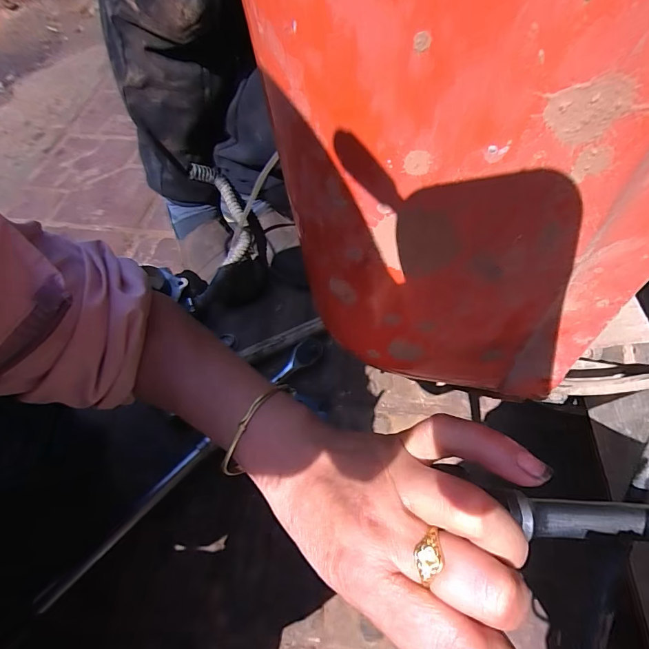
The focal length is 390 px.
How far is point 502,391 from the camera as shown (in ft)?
0.642

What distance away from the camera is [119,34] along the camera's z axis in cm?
47.0

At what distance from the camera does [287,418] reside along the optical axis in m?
0.228

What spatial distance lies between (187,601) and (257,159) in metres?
0.613

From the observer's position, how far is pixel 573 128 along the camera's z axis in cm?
8.4

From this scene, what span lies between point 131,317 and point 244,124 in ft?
1.403

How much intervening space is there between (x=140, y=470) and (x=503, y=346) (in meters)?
0.551

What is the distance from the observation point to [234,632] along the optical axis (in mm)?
459

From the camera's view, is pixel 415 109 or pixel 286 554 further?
pixel 286 554

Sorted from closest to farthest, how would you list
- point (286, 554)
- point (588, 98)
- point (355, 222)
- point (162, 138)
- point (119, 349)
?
1. point (588, 98)
2. point (355, 222)
3. point (119, 349)
4. point (286, 554)
5. point (162, 138)

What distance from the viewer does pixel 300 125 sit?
0.345 feet

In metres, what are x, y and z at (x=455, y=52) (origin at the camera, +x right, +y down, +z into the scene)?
(0.025, -0.053, 0.075)

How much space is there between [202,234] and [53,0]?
177.8cm

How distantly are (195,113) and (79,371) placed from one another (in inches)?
17.19

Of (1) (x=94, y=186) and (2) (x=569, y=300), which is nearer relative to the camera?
(2) (x=569, y=300)

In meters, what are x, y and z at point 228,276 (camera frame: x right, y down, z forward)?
(-0.172, -0.086, 0.692)

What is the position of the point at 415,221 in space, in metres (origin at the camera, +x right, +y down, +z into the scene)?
(0.026, -0.029, 0.111)

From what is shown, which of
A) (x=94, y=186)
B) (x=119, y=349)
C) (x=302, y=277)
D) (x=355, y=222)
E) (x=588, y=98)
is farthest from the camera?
(x=94, y=186)

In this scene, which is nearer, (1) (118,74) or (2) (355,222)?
(2) (355,222)

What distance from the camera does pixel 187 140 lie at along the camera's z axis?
0.589m

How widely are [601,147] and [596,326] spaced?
7.9cm

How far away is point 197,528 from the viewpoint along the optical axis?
51.6 centimetres

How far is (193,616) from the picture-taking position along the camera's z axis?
1.530 feet
